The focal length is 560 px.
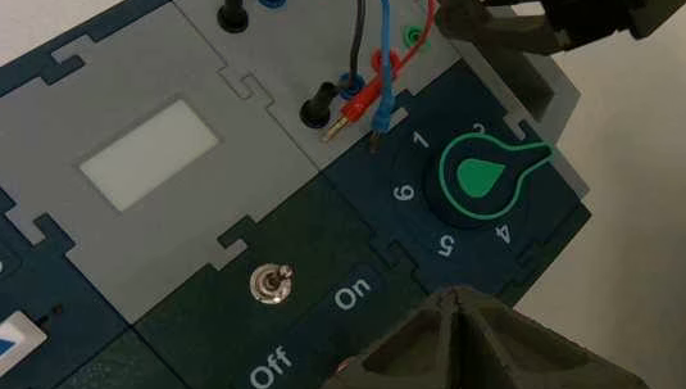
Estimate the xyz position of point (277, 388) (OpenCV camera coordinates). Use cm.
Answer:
(-2.6, 7.9, 23.0)

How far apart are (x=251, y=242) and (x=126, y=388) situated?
7.2cm

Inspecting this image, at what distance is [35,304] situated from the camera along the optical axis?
21.9 cm

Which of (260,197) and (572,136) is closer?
(260,197)

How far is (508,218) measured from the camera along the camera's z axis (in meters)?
0.27

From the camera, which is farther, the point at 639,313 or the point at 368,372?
the point at 639,313

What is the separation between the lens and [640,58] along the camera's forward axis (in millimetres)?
424

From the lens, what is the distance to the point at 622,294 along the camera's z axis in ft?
1.21

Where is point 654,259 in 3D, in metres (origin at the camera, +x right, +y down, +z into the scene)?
(0.229, 0.048, 0.380)

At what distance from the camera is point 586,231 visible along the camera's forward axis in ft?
1.22

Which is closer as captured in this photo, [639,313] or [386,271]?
[386,271]

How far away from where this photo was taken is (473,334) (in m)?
0.11

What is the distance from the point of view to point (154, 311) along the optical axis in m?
0.23

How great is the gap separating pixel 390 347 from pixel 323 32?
0.20 metres

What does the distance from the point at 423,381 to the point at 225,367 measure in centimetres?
15.9

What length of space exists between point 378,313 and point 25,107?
163mm

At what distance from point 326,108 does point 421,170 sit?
0.05 meters

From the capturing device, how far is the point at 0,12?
326 mm

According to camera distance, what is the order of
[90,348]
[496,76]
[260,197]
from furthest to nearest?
[496,76], [260,197], [90,348]

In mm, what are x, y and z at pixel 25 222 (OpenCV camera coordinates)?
(-117, 11, 225)

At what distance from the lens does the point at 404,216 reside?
258mm

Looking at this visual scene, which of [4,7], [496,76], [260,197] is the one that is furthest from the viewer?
[4,7]

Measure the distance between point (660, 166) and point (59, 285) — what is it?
0.40m
